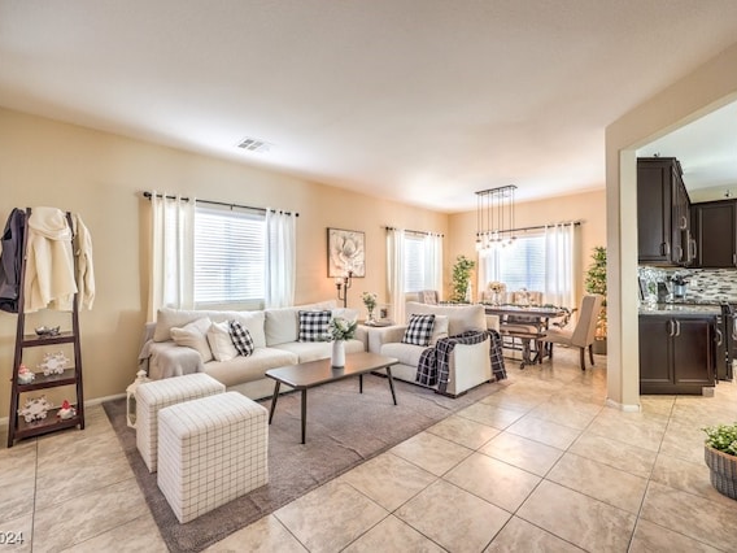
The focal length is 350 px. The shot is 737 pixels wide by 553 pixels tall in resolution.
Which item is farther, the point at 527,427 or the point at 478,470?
the point at 527,427

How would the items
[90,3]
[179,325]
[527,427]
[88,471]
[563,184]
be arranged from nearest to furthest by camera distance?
[90,3] < [88,471] < [527,427] < [179,325] < [563,184]

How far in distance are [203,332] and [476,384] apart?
118 inches

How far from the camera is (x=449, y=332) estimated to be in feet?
14.0

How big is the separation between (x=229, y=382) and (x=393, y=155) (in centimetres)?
308

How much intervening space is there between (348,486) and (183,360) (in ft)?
6.03

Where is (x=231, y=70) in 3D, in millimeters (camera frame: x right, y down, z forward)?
(-973, -1457, 2459)

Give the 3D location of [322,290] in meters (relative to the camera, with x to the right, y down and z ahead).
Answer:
(-0.73, 0.21, 5.46)

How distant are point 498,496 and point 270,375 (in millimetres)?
1946

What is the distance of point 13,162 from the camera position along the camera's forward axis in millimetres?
3039

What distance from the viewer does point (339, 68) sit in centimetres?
244

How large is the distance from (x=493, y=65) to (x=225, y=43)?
1.77 metres

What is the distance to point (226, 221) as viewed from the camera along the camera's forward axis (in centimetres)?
441

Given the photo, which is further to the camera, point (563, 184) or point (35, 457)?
point (563, 184)

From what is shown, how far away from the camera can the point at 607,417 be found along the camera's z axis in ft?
10.4

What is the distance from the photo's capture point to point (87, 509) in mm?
1913

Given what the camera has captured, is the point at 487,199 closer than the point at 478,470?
No

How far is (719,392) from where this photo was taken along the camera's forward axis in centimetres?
385

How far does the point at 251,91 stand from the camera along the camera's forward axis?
2.73 metres

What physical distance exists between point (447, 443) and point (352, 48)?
2.86 metres

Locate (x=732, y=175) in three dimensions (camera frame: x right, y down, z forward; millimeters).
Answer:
(4975, -1376, 4837)

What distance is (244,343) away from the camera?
3.65m

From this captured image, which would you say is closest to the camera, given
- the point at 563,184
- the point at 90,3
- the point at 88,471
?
the point at 90,3
